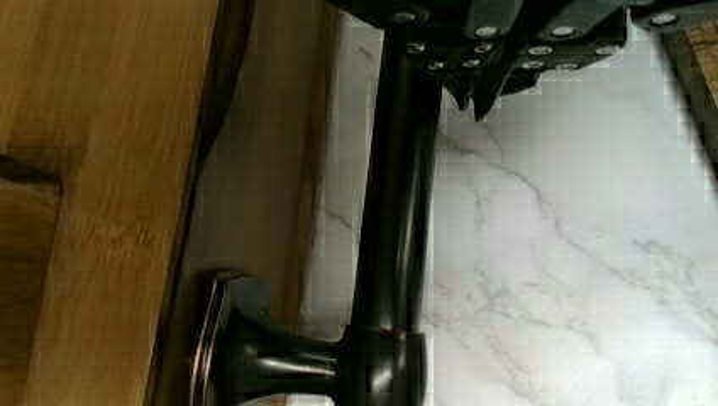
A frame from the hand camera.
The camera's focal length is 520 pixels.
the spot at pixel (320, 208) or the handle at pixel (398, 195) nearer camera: handle at pixel (398, 195)
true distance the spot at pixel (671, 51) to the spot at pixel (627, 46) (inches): 0.8
